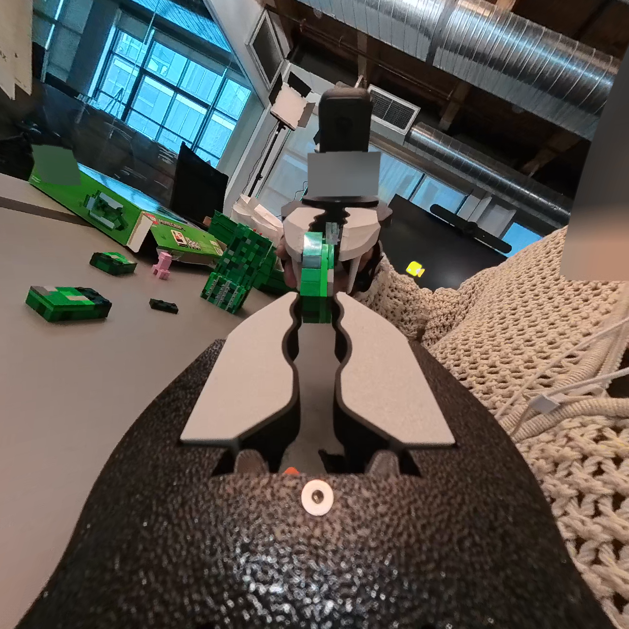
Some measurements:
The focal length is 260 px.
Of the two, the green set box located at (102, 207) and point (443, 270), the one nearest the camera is the green set box located at (102, 207).
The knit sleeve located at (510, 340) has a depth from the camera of 21.0 centimetres.
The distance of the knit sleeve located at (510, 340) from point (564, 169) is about 440.3 centimetres.
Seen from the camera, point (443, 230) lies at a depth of 285.3 centimetres.
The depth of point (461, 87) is 276.1 centimetres.
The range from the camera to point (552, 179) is 329.0 centimetres.
